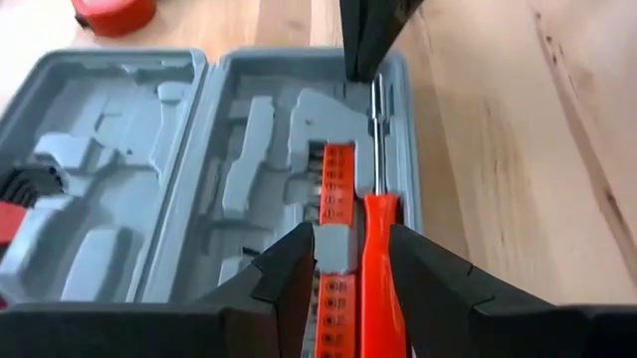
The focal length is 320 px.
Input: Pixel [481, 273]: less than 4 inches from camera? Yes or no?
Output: Yes.
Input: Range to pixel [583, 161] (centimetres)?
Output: 19.3 centimetres.
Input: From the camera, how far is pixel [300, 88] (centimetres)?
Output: 22.5 centimetres.
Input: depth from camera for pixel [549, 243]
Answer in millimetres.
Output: 172 millimetres.
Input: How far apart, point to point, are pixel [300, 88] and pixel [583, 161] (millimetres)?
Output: 184 millimetres.
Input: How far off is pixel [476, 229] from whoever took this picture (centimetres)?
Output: 17.8 centimetres.
